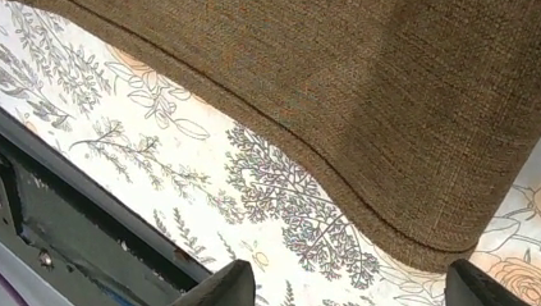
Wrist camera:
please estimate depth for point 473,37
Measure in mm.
139
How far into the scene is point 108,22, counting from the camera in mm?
245
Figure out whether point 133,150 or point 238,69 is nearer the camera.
point 238,69
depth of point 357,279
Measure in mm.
226
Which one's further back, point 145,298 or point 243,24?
point 145,298
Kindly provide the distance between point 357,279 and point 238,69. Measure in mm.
97
